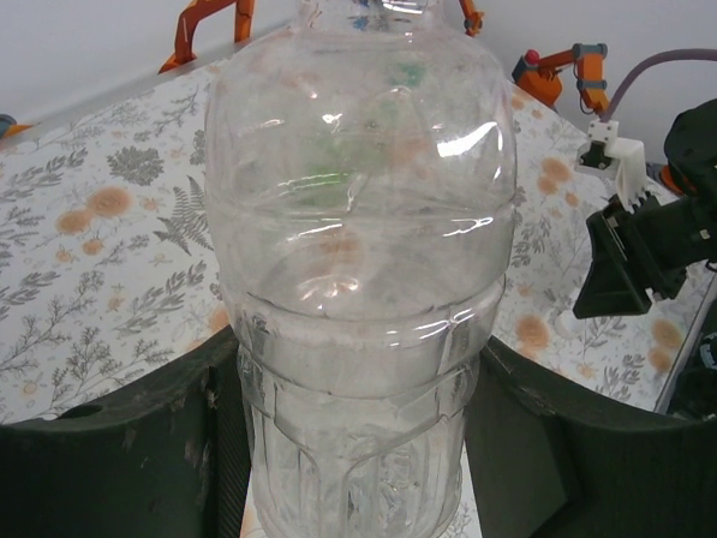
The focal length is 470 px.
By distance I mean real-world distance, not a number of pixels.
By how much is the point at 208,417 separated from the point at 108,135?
561 millimetres

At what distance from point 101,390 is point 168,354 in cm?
6.1

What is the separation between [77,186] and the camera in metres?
0.503

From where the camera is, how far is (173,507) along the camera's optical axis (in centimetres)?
7.6

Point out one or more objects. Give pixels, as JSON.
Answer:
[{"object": "plain clear bottle", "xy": [358, 239]}]

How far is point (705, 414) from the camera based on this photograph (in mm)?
507

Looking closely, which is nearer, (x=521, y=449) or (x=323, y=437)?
(x=521, y=449)

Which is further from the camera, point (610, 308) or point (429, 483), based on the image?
point (610, 308)

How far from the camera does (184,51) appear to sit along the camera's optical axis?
0.656m

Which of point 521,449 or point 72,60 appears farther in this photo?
point 72,60

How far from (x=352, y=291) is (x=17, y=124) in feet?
2.028

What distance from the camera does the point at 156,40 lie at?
61.3 cm

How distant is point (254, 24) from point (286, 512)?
2.518ft

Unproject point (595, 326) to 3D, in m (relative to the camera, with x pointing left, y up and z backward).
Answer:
(-0.277, -0.067, -0.552)

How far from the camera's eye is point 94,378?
407mm

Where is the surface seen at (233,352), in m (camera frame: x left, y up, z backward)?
(0.030, -0.020, -0.111)

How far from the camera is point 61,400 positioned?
0.393 m

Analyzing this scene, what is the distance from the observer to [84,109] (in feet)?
1.883
